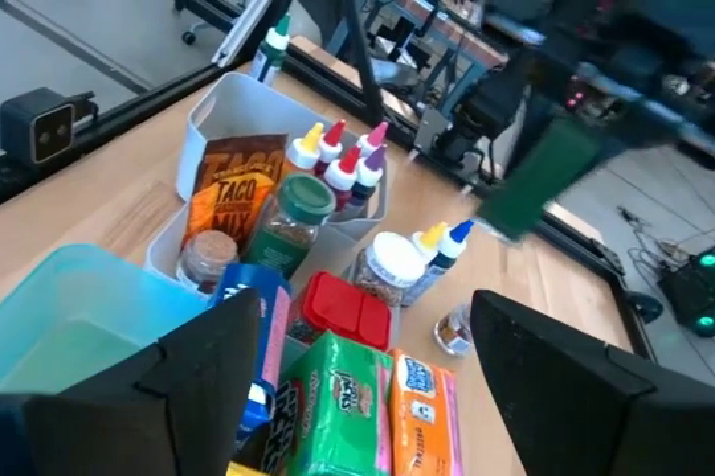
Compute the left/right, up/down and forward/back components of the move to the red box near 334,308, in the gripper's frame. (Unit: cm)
Using the gripper's own axes, the move from the fingertips to the red box near 334,308 is 1 centimeter left, 9 centimeters down and 16 centimeters forward.
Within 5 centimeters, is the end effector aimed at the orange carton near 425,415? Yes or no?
no
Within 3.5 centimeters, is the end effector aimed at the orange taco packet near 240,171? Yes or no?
no
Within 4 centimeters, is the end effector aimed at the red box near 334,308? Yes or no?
no
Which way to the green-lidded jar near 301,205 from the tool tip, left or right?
The green-lidded jar near 301,205? left.
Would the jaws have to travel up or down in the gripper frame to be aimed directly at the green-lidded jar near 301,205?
The gripper should go down.
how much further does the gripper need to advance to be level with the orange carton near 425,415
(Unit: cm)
Close to 7 centimeters.
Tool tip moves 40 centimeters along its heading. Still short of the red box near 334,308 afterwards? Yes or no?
no
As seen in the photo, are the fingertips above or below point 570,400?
In the photo, the fingertips are above point 570,400.
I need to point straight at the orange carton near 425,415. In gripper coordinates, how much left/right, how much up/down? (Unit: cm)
The gripper should go 4 centimeters right and 10 centimeters down.
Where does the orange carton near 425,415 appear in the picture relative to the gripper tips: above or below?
The orange carton near 425,415 appears below the gripper tips in the picture.
